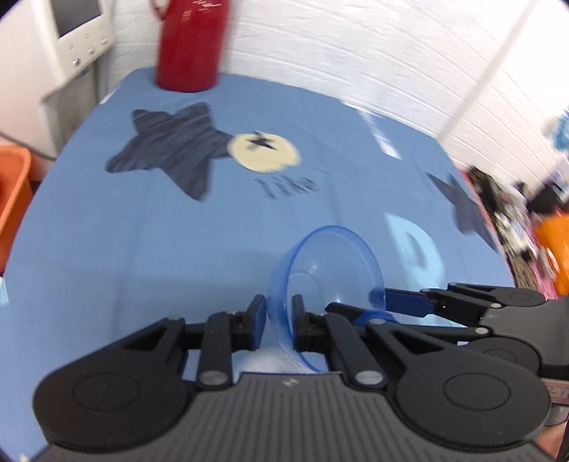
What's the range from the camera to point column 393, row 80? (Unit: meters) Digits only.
0.574

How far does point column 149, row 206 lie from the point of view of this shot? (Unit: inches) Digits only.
10.8

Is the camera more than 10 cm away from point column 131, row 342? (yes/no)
no

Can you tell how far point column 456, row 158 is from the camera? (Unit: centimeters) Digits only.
81.6

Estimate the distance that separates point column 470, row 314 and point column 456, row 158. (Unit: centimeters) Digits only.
89.4

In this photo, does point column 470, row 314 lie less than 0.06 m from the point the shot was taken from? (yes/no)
no

